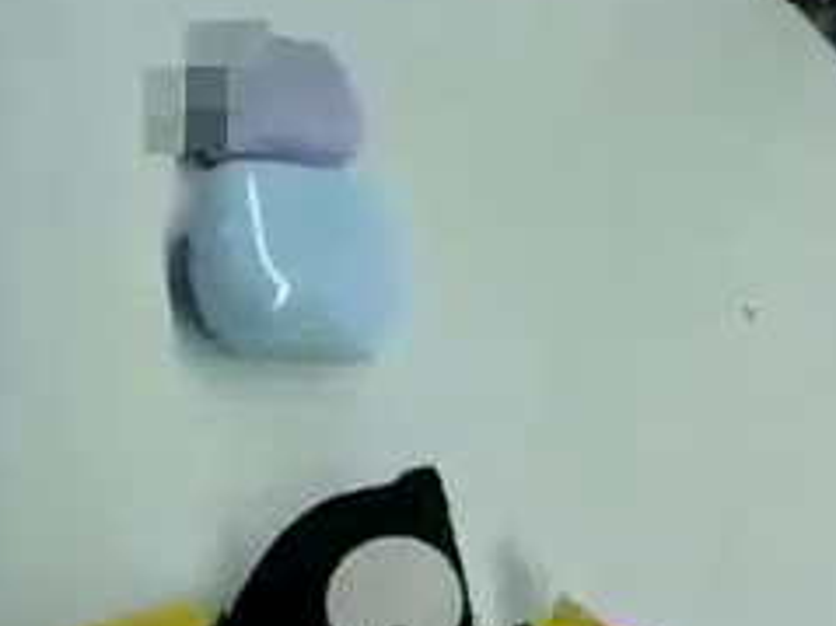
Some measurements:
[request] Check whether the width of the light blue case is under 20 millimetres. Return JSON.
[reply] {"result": false}
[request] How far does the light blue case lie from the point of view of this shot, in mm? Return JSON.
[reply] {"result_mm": 157}
